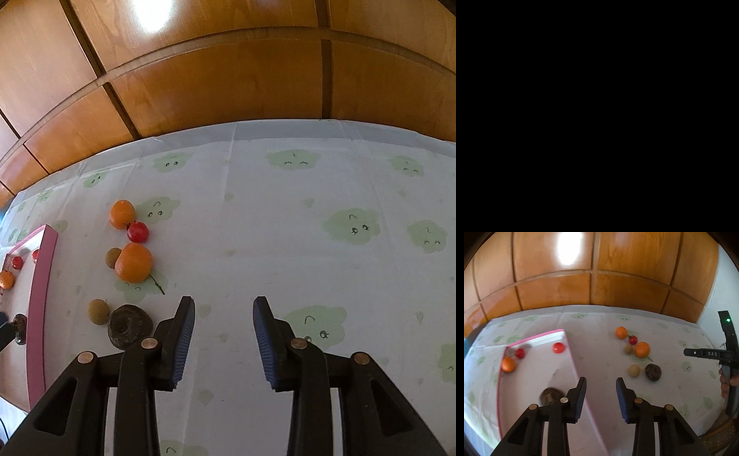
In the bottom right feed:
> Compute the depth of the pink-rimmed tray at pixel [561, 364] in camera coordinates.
0.222 metres
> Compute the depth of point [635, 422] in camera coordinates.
0.065 metres
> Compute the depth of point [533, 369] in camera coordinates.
0.205 metres
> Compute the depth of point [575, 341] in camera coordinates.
0.277 metres
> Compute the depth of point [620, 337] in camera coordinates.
0.292 metres
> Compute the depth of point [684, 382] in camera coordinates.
0.219 metres
